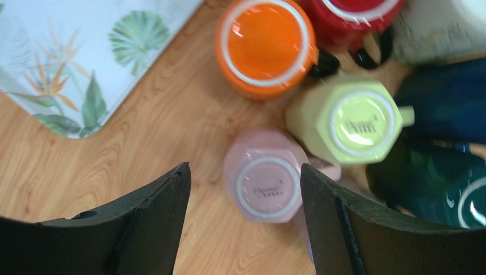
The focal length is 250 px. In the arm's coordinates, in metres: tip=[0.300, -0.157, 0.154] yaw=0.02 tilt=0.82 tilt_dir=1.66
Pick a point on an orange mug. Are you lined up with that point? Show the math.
Orange mug: pixel (269, 55)
Going straight down, the gripper lands at: (248, 159)
Gap right in the picture ≈ 0.015 m
Gap up in the picture ≈ 0.082 m
Picture right, in the arm's axes = (cos(yaw), sin(yaw)) = (cos(0.02), sin(0.02)) = (1.000, 0.020)
Picture up, in the arm's axes = (-sin(yaw), cos(yaw)) = (-0.020, 1.000)
Move = gap right × picture right + gap up × picture up = 0.015 × (1.000, 0.020) + 0.082 × (-0.020, 1.000) = (0.013, 0.082) m
Target = tip + move = (0.300, -0.157) + (0.013, 0.082) = (0.313, -0.075) m
Length of the move = √(0.013² + 0.082²) = 0.083 m
Lined up (within 0.02 m)? 0.083 ≥ 0.02, so no
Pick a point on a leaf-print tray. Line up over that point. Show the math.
Leaf-print tray: pixel (81, 46)
Going straight down, the gripper lands at: (248, 159)
Gap right in the picture ≈ -0.198 m
Gap up in the picture ≈ 0.112 m
Picture right, in the arm's axes = (cos(yaw), sin(yaw)) = (cos(0.02), sin(0.02)) = (1.000, 0.020)
Picture up, in the arm's axes = (-sin(yaw), cos(yaw)) = (-0.020, 1.000)
Move = gap right × picture right + gap up × picture up = -0.198 × (1.000, 0.020) + 0.112 × (-0.020, 1.000) = (-0.200, 0.108) m
Target = tip + move = (0.300, -0.157) + (-0.200, 0.108) = (0.100, -0.049) m
Length of the move = √((-0.200)² + 0.108²) = 0.227 m
Lined up to begin with (within 0.02 m)? 0.227 ≥ 0.02, so no
